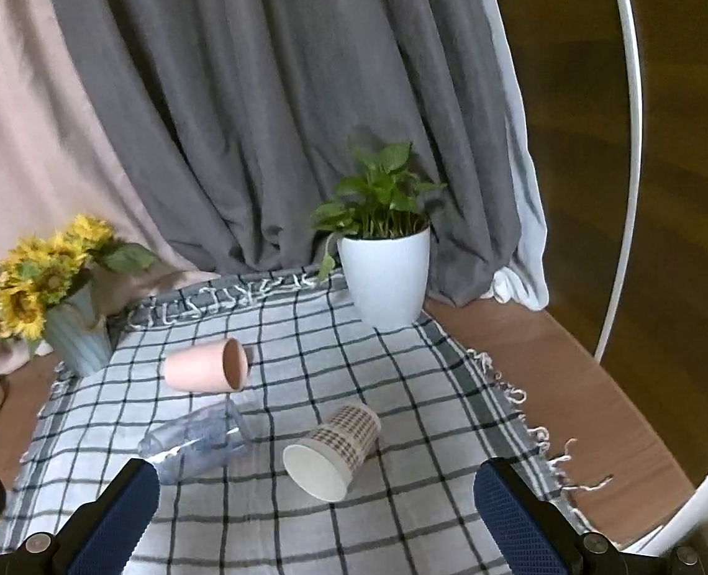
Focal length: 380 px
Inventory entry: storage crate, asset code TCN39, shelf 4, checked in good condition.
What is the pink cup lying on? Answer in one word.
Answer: Cloth
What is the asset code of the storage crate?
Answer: The storage crate's asset code is TCN39.
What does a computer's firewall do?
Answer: Filters network traffic
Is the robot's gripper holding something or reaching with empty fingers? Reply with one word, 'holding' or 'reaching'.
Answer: Reaching
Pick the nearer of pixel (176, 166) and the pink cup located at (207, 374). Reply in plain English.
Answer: When pixel (176, 166) and the pink cup located at (207, 374) are compared by distance to the camera, the closer is the pink cup located at (207, 374).
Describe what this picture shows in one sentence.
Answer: An open gripper faces a checked cloth with three cups lying on their sides, a potted green plant and a vase of yellow sunflowers, with curtains behind.
